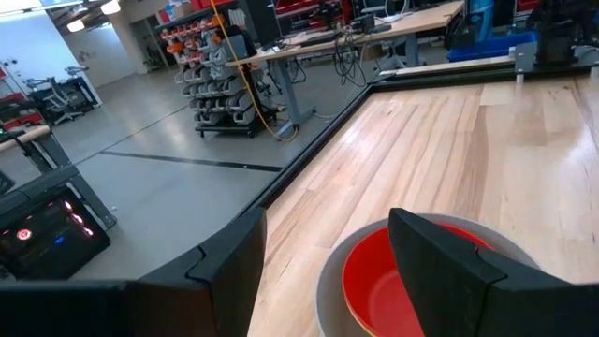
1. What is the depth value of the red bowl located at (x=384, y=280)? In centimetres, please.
26.4 cm
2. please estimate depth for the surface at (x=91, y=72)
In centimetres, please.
537.7 cm
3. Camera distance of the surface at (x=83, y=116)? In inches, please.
209.0 in
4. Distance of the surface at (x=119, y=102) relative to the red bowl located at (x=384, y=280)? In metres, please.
6.282 m
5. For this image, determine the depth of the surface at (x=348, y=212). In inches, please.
15.8 in
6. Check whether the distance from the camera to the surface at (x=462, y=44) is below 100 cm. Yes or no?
No
